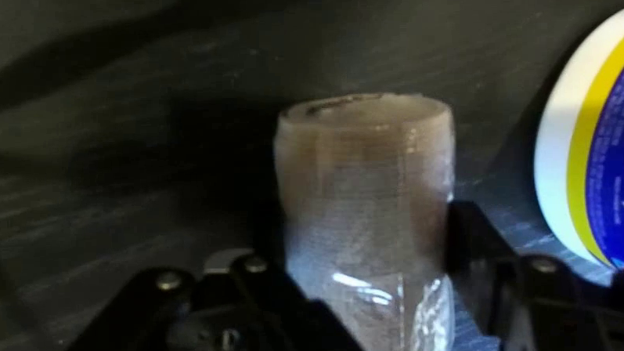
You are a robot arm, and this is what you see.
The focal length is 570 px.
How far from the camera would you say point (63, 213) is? About 15.8 centimetres.
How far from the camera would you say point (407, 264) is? About 15.7 centimetres.
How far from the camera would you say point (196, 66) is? About 16.6 centimetres.
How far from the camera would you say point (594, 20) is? About 22.7 centimetres.
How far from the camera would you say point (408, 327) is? About 16.2 centimetres.
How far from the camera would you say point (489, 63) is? About 21.1 centimetres.
